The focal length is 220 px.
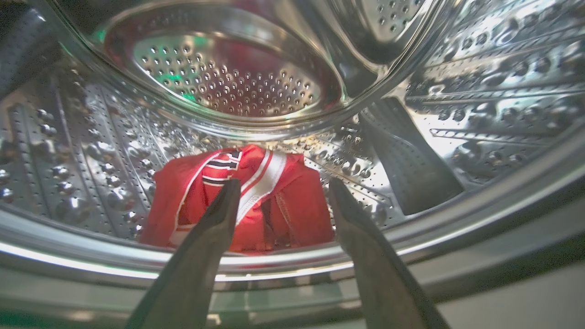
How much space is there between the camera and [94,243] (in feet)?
0.473

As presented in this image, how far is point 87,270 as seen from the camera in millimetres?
129

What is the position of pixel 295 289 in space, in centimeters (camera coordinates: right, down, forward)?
(0.3, 8.7, 14.7)

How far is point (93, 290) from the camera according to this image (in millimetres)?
126

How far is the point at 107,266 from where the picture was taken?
13.7cm

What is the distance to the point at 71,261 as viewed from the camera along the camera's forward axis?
12.7cm

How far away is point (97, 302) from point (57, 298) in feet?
0.063

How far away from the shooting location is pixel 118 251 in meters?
0.150

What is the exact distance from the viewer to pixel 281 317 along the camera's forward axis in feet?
0.443

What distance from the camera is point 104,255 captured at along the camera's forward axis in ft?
0.462

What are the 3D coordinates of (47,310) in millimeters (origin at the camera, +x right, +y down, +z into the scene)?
(-124, 78, 105)

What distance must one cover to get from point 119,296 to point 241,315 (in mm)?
73
